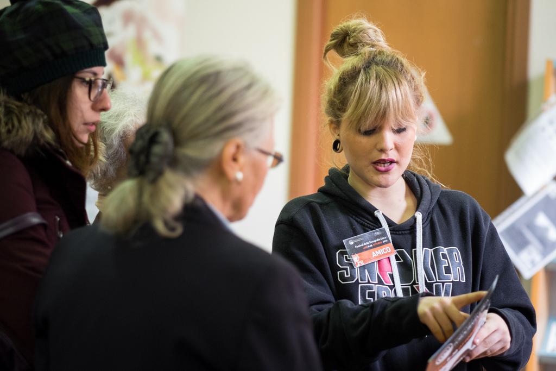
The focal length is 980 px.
Query: Compare the depth of the black hair tie and the woman with gray hair @ (x=116, y=142); which is closer to the camera?
Result: The black hair tie
Query: Planning a pinch grasp: is the black hair tie narrower than the 0.1 feet finger gap? Write 1 for yes and 0 for no.
Result: 0
Query: The name badge is how far from the camera? Roughly is fine. Spell it out.
Result: Six feet
Query: What's the straight distance from the black hair tie @ (x=151, y=152) over to the woman with gray hair @ (x=116, y=142)? Roughly is fine. Spell it out.
Result: Two feet
